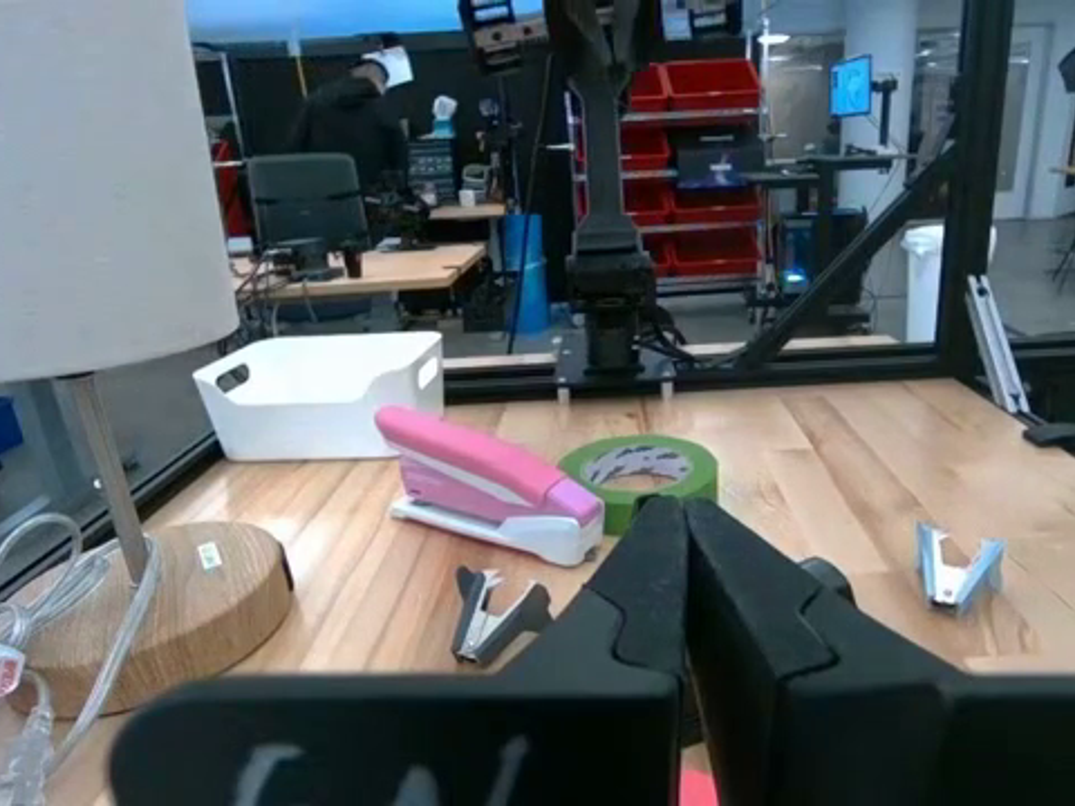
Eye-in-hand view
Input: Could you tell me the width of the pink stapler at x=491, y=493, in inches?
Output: Roughly 2.6 in.
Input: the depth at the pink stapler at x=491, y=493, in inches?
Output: It's about 18.6 in away.
